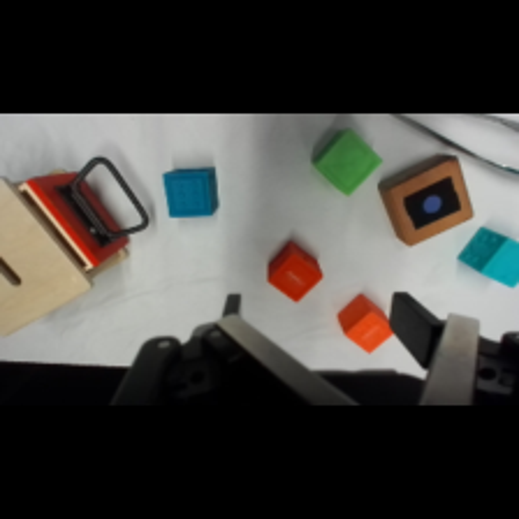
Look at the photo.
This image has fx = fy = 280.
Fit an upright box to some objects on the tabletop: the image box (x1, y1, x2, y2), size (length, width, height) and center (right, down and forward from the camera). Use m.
1. orange cube: [338, 294, 394, 354], [0.060, 0.059, 0.053], [0.161, 0.092, 0.430] m

